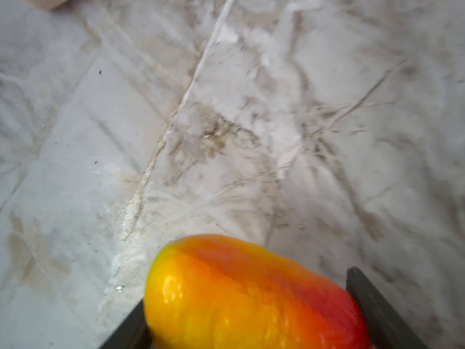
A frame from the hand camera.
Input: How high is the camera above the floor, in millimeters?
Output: 175 mm
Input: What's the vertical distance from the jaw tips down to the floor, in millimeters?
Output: 71 mm
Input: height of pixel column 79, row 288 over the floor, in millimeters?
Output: 0 mm
